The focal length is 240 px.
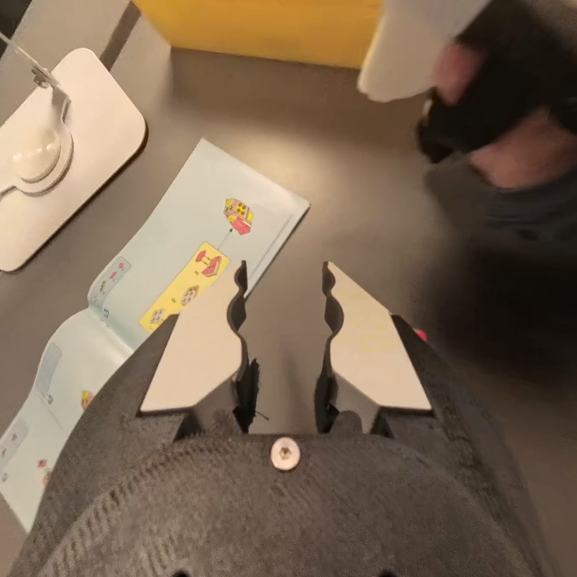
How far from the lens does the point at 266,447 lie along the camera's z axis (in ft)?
0.17

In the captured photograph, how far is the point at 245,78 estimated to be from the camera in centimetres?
22.3

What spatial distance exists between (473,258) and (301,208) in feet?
0.42

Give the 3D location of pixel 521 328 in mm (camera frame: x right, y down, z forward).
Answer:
(152, 26, 158)

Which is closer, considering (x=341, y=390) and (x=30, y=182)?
(x=341, y=390)

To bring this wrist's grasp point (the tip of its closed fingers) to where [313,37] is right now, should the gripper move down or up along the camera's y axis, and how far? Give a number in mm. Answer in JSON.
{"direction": "up", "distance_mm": 175}

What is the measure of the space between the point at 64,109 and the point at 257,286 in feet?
0.98

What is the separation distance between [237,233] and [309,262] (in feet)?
0.22

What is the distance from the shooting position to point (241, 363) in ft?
0.24

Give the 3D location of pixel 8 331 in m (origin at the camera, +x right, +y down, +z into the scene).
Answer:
(-0.293, 0.045, 0.253)

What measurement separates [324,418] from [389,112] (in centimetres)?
24.1

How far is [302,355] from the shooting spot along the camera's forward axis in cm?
18.6

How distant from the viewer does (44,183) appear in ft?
0.83

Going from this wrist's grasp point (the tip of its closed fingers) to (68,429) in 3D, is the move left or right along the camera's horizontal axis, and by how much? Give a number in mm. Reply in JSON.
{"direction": "left", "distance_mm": 196}

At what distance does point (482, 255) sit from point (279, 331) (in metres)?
0.15

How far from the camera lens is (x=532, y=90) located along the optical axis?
0.07 m

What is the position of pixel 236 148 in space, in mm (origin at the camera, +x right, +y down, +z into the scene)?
(-46, -126, 218)

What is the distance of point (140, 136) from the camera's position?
238 mm

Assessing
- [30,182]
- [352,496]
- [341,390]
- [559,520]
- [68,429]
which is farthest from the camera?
[30,182]

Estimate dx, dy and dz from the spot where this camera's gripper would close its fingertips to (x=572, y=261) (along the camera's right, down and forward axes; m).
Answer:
(0.182, -0.002, 0.003)

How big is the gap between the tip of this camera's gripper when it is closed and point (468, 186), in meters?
0.14

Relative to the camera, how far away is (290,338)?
190 mm

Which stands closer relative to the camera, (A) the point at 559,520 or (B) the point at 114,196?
(A) the point at 559,520

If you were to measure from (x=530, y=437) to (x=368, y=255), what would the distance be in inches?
5.96

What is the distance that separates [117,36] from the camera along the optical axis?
26.5cm

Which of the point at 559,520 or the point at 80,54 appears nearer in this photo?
the point at 559,520

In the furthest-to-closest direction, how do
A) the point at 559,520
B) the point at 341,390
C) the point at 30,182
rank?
1. the point at 30,182
2. the point at 559,520
3. the point at 341,390
